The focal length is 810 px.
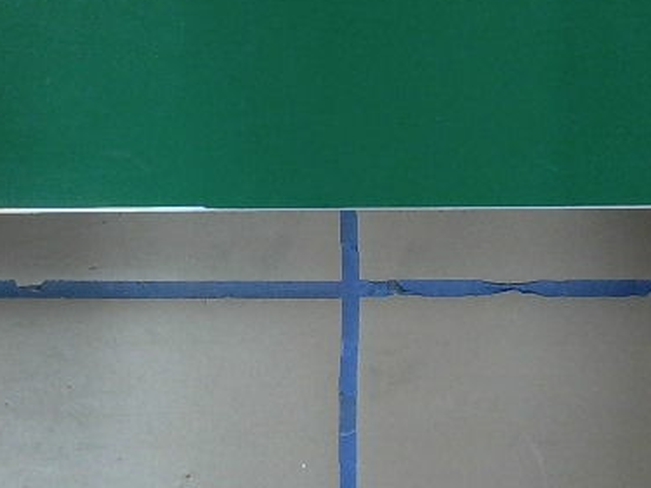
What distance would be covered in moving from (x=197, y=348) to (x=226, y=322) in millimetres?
23

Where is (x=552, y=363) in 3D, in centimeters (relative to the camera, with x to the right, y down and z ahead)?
(13.3, 7.0, 47.0)

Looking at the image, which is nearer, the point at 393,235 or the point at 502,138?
the point at 502,138

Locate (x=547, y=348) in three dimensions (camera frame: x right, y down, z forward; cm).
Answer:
(12.9, 6.1, 46.9)

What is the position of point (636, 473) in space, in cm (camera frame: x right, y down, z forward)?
(18.4, 13.6, 47.5)

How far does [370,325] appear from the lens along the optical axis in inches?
18.37

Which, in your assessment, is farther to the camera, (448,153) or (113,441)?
(113,441)

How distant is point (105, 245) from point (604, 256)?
287mm

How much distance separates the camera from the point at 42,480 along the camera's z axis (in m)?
0.470

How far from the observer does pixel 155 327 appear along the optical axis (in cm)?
46.5

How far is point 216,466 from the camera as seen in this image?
47.1cm

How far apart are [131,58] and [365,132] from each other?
0.383 feet

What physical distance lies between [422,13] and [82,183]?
181 millimetres

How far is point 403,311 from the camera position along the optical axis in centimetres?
46.6

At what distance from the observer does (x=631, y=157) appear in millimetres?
388

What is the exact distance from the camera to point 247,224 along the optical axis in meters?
0.461

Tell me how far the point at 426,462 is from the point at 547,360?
93 millimetres

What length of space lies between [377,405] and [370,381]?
0.015m

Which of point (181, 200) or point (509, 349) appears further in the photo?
point (509, 349)

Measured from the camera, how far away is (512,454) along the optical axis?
0.473 meters

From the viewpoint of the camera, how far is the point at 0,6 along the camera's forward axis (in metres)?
0.383
